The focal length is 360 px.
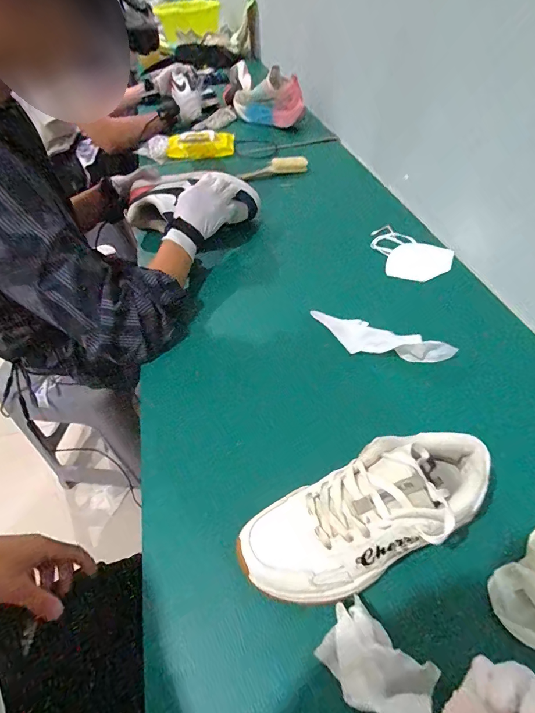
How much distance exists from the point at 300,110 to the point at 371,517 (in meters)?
1.215

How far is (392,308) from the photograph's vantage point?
2.049ft

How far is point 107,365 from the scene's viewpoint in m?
0.790

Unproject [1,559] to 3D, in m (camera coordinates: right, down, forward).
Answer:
(-0.284, 0.216, 0.388)

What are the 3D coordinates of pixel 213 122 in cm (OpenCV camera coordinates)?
(-18.3, -78.8, 122.3)

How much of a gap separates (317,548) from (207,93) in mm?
1478

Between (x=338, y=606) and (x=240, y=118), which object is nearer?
(x=338, y=606)

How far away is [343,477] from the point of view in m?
0.345

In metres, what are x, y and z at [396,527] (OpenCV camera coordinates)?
(0.111, 0.147, 0.313)

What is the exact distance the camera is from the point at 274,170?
0.939 metres

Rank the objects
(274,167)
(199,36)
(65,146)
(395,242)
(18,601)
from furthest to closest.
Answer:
(199,36) > (65,146) > (274,167) > (395,242) > (18,601)

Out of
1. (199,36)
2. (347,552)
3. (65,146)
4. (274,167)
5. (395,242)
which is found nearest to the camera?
(347,552)

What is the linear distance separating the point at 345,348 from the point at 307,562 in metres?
0.312

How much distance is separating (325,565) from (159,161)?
1.109 m

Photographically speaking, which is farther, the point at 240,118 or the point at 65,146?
the point at 240,118

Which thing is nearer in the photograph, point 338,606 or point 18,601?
point 338,606

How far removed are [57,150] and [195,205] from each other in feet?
2.573

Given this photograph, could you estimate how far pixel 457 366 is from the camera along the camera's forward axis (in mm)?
530

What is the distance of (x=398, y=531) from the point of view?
316 millimetres

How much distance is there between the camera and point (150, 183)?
761mm

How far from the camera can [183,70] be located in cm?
135.3

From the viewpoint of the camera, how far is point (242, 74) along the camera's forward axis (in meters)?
1.344

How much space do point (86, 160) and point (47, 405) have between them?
2.718ft
